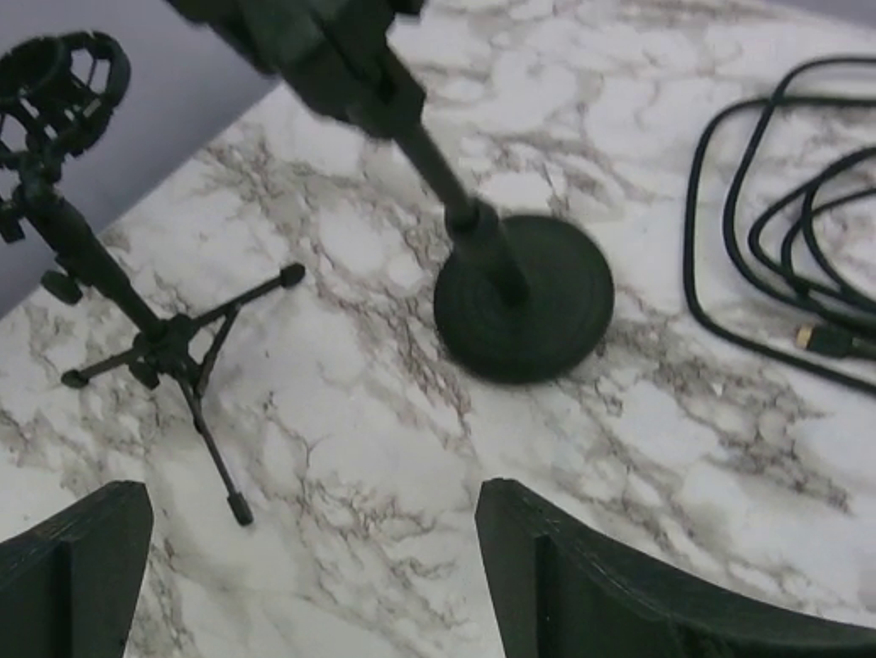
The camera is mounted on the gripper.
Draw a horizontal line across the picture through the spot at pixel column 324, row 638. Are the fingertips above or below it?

Above.

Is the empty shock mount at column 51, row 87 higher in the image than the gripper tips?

Yes.

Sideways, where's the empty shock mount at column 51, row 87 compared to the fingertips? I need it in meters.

0.139 meters left.

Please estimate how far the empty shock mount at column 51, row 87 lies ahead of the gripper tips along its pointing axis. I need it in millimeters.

About 262 millimeters.

